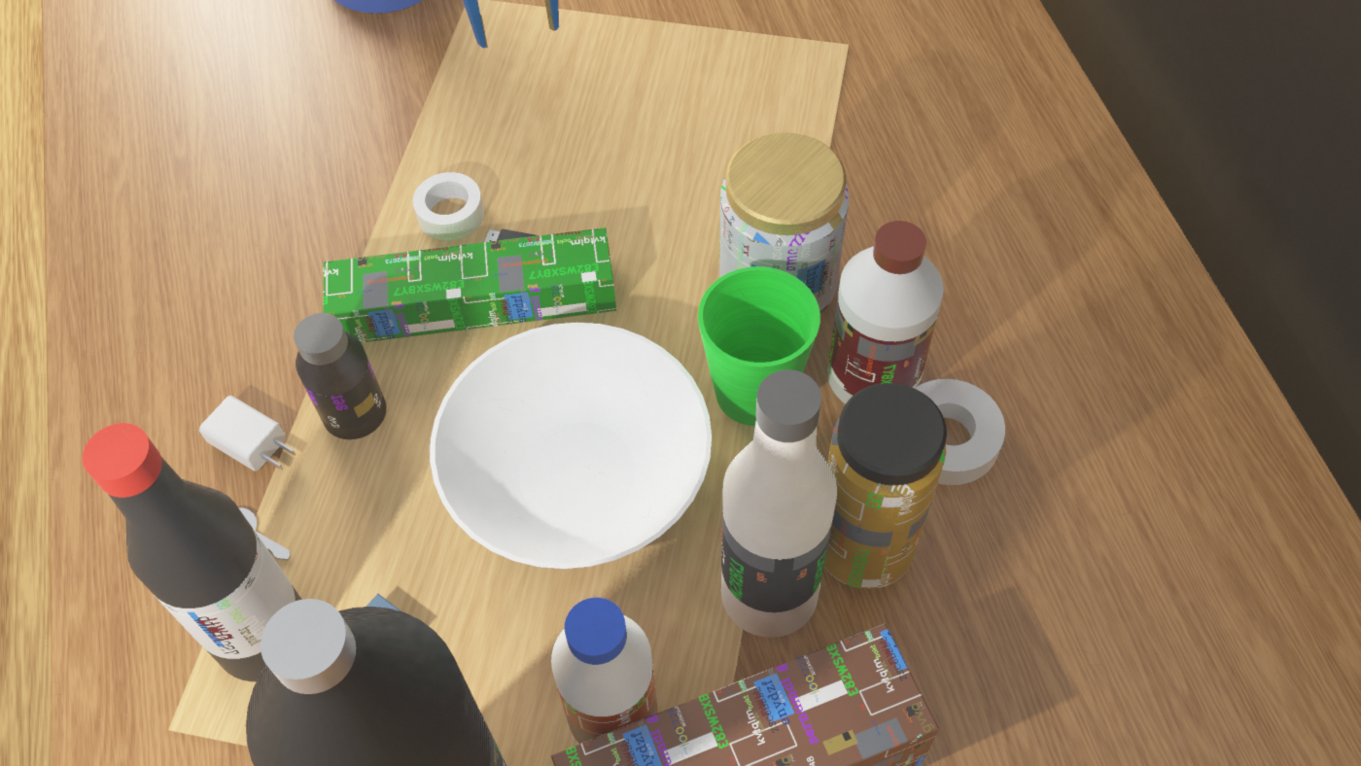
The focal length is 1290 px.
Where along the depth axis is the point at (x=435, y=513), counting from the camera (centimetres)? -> 82.8 centimeters
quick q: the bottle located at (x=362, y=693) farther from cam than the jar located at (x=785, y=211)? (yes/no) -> no
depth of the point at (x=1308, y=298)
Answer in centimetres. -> 89.8 centimeters
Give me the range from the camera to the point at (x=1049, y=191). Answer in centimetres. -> 96.2 centimeters
